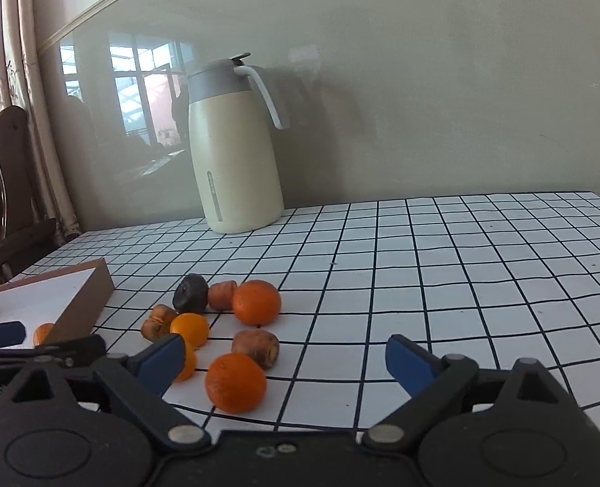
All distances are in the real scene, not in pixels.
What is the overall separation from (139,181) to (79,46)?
1.334ft

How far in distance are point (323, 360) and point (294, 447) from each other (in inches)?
7.52

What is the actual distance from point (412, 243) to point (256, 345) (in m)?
0.246

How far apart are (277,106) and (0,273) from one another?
0.760 meters

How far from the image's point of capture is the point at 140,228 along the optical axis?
2.211ft

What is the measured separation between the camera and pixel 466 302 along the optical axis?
0.872 ft

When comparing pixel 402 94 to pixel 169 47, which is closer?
pixel 402 94

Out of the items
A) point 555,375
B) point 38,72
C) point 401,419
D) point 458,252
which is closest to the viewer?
point 401,419

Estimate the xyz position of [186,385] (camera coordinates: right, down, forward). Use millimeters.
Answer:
(-84, 106, 227)

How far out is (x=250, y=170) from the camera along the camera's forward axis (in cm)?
50.1

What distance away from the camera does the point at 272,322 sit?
0.959 ft

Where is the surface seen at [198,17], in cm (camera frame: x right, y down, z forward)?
(-19.3, -44.6, 53.4)

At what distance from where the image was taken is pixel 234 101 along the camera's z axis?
46.8 centimetres

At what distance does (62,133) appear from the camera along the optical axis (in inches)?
27.69

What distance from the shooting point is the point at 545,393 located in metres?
0.065

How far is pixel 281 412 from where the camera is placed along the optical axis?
195 mm

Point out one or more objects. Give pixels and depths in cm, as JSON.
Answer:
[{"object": "large orange", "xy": [256, 302], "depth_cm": 28.0}]
